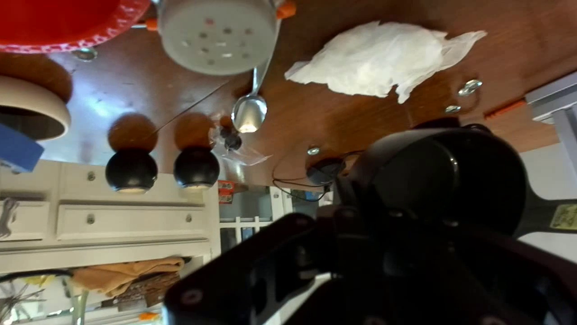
(1) ok so pixel <180, 275> and pixel <10, 143>, which one is further away from the camera in this shot
Solution: pixel <180, 275>
(2) What depth does the camera see pixel <145, 95> at? In centimetres, please. Round it. Don't use digits.
Solution: thirty-four centimetres
(3) Depth of pixel <134, 71> from the viewer? In centimetres, please. Round it. Don't use digits.
Solution: thirty centimetres
(4) What's the depth of pixel <394, 126> in this frame? In centimetres, please. Round it. Don't use digits.
Solution: fifty-three centimetres
(5) Give me the depth of pixel <201, 36>. In centimetres, please. Round it. Don't use digits.
Solution: eleven centimetres
